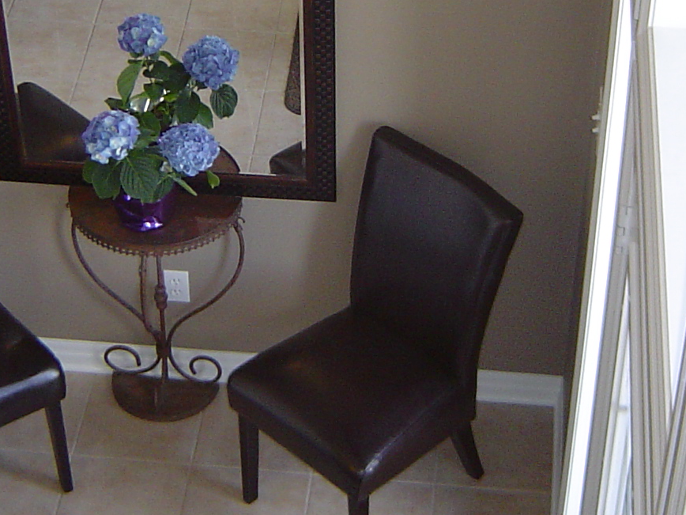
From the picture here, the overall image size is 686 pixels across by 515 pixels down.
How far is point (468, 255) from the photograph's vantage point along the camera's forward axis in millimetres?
3496

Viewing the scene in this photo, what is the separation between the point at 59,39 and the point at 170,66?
329 millimetres

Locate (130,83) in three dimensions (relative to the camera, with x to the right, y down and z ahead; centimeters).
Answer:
(-53, -44, 349)

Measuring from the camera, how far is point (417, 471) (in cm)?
402

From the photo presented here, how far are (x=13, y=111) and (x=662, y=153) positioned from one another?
7.77ft

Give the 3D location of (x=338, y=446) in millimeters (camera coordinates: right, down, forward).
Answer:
(-13, 465, 3525)

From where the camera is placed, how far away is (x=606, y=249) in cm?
290

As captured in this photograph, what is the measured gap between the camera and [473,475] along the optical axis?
156 inches

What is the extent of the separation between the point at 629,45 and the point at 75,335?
7.58 feet

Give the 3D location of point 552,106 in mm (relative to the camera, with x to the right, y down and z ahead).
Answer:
(529, -382, 3571)

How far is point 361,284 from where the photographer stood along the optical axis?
12.4 ft

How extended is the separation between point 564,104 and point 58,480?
1.74m

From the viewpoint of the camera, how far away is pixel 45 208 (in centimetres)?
394

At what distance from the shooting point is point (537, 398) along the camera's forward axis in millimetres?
4203

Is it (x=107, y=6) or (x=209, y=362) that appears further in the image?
(x=209, y=362)

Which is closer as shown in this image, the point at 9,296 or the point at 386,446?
the point at 386,446

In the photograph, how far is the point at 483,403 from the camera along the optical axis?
4.23m

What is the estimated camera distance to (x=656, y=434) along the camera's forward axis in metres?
1.64

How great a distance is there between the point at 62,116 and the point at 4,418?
82 centimetres

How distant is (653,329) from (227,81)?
77.2 inches
